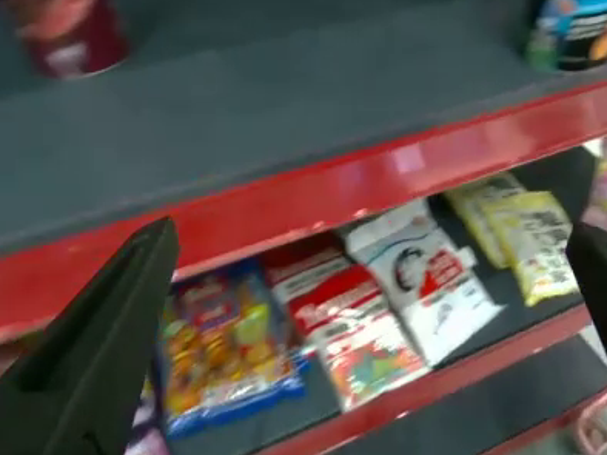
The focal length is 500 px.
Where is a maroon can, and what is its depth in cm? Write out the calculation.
Position in the image: (56, 3)
Opposite edges: (17, 33), (108, 0)
Size in the image = √((108 - 17)² + (33 - 0)²) = 97 px
True size ≈ 6.2 cm
Distance = focal length × true size / size in the image = 500 × 6.2 / 97 = 32.0 cm
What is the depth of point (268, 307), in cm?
68.0
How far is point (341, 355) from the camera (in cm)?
64.4
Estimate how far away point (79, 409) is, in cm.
7.7
